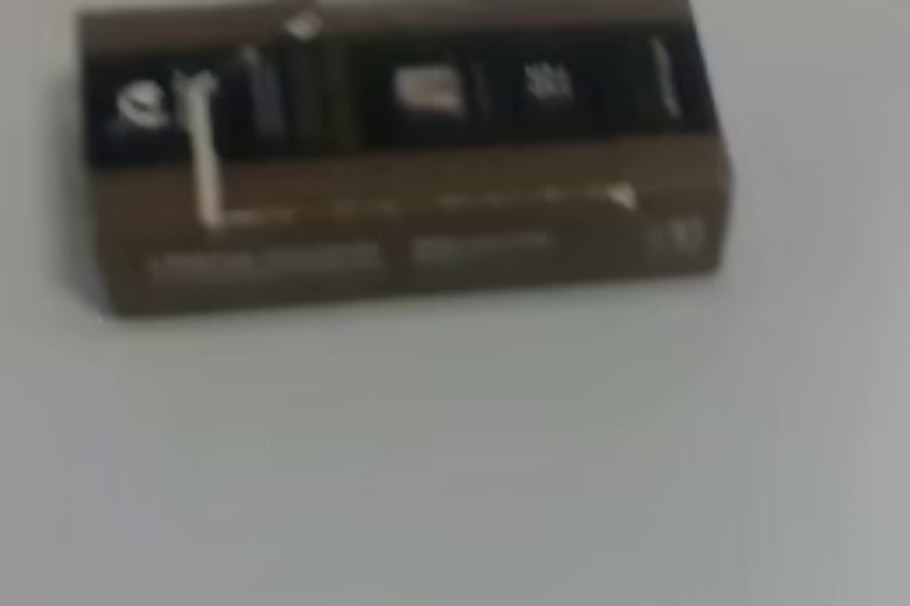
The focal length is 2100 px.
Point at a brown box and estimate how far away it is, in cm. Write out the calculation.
Location: (295, 148)
Opposite edges: (89, 166), (714, 119)
Size in the image = sqrt((714 - 89)^2 + (166 - 119)^2) = 627 px
True size ≈ 14.2 cm
Distance = focal length * true size / size in the image = 2100 * 14.2 / 627 = 47.6 cm
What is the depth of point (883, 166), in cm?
54.1
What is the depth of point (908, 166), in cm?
54.2
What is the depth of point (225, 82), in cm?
48.7
